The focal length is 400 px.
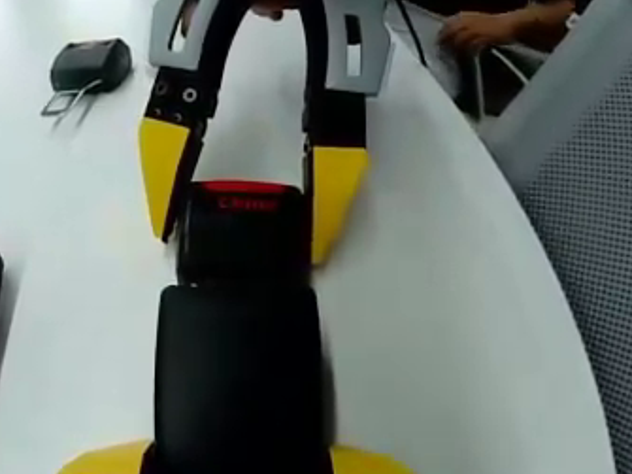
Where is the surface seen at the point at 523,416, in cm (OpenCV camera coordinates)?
(9.0, 7.1, 13.8)

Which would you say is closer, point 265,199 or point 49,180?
point 265,199

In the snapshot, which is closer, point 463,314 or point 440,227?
point 463,314

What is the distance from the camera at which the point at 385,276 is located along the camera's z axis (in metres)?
0.169

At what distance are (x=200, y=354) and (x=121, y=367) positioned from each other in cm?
4.2

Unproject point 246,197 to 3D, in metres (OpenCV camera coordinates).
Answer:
(-0.025, -0.015, 0.144)

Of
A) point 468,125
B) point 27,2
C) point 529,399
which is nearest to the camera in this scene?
point 529,399

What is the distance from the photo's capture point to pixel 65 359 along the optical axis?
4.73 inches

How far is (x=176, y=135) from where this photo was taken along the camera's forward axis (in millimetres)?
142

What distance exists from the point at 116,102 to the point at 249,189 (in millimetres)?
142

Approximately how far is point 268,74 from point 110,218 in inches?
6.11

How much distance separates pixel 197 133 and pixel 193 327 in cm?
7.8

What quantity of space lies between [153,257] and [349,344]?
0.087 m

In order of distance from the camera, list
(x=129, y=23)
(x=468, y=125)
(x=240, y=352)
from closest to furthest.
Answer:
(x=240, y=352) < (x=468, y=125) < (x=129, y=23)

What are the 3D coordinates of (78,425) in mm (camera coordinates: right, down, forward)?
(-79, 66, 107)

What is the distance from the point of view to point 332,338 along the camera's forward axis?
14.7 cm

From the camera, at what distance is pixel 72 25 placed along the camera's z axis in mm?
304

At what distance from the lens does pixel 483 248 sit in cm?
18.9

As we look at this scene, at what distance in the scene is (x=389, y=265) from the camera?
0.567 feet

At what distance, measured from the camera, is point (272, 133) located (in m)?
0.217

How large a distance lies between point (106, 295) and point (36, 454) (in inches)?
2.72

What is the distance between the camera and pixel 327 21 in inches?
5.64

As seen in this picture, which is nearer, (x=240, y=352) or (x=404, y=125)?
(x=240, y=352)
